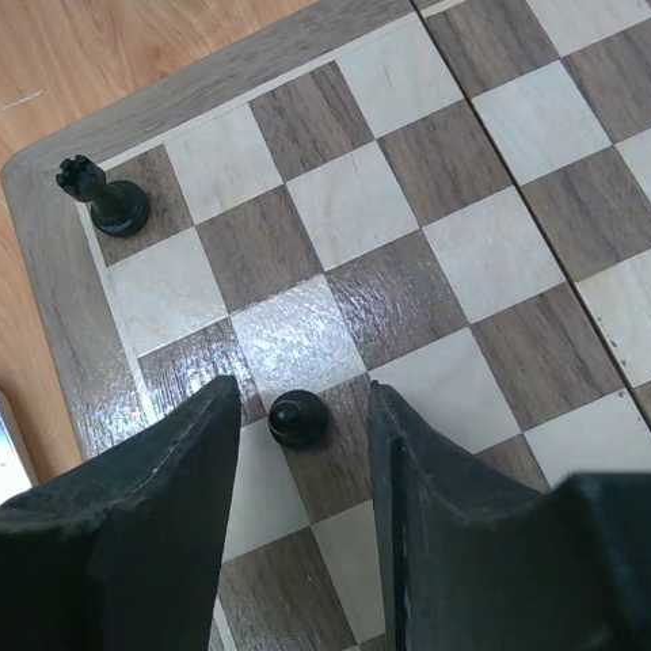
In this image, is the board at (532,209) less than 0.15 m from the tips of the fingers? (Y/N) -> Y
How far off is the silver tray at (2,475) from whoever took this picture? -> 0.191 m
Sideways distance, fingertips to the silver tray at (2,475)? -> left: 0.101 m
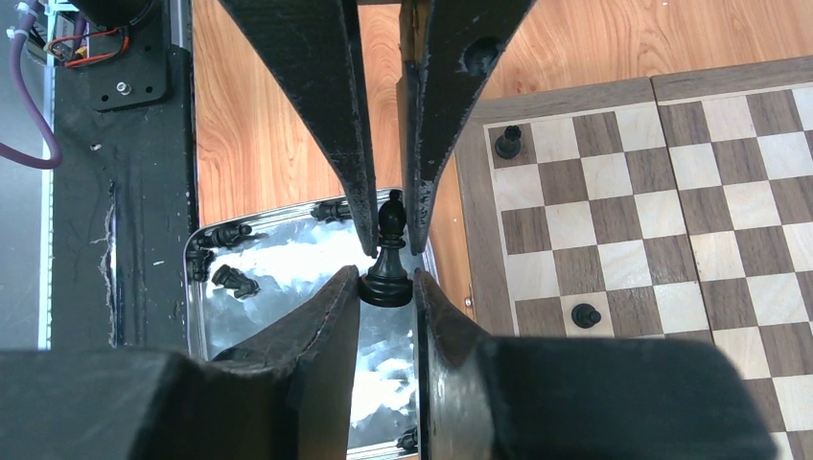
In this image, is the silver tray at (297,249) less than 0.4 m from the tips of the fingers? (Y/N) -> Y
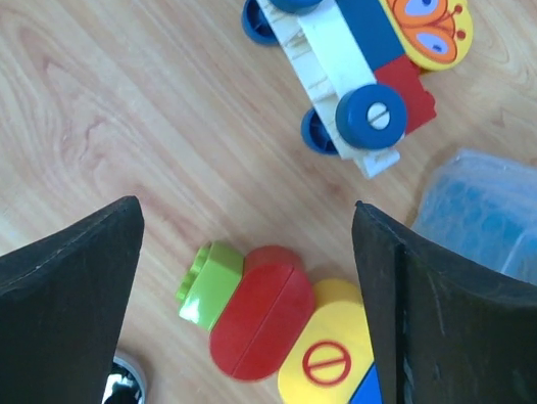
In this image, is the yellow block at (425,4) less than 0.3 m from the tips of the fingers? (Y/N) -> Y
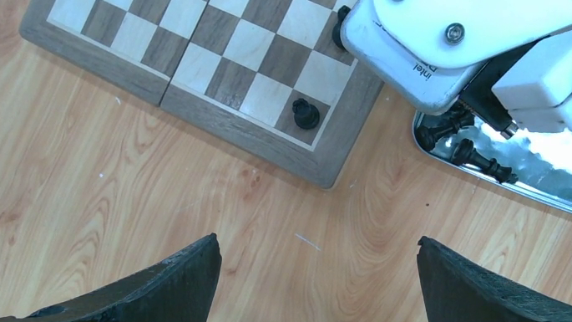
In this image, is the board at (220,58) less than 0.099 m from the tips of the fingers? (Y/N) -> N
